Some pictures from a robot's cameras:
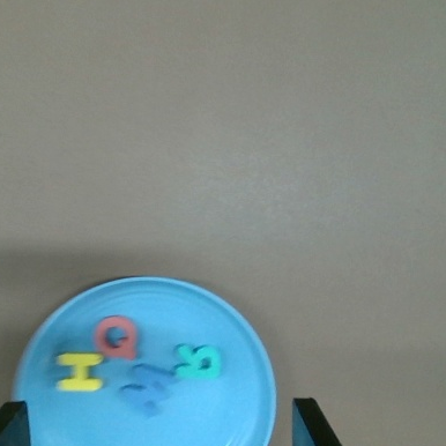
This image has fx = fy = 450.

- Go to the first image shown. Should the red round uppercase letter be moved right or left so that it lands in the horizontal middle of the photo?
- right
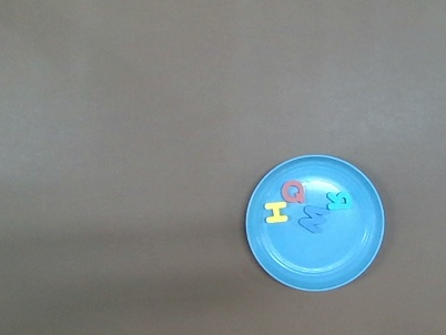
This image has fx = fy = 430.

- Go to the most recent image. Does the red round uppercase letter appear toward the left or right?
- right
